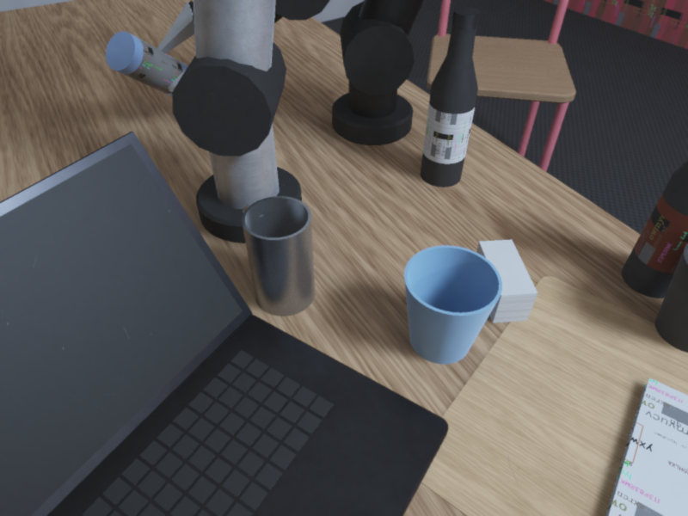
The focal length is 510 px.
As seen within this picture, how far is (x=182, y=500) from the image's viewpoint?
410 mm

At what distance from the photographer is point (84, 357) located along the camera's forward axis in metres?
0.428

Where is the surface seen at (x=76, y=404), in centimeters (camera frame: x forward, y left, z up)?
(42.2, 21.9, -12.0)

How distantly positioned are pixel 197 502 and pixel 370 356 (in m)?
0.208

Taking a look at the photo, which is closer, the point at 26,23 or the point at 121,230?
the point at 121,230

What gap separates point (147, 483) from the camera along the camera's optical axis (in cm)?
41.9

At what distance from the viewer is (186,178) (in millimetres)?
754

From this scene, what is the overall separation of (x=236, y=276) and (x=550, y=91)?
1273 mm

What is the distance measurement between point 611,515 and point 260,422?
296mm

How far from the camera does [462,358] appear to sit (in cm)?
52.5

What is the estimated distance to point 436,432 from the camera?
454 mm

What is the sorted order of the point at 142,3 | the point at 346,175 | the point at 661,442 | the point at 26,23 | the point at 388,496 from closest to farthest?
the point at 388,496 < the point at 661,442 < the point at 346,175 < the point at 26,23 < the point at 142,3

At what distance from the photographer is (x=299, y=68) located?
1.030 meters

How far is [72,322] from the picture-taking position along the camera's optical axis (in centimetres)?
42.3

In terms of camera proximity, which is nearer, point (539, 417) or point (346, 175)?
point (539, 417)

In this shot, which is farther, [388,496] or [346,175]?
[346,175]

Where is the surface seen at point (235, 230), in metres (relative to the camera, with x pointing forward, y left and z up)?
(0.634, 0.134, 0.033)

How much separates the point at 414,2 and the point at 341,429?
56.8cm

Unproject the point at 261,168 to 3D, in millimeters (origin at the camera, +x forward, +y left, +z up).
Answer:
(614, 99, 107)

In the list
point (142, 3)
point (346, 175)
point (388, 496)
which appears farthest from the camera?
point (142, 3)

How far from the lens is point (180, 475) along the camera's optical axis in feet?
1.392

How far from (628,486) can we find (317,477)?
0.254 metres

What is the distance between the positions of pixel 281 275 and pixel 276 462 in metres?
0.178
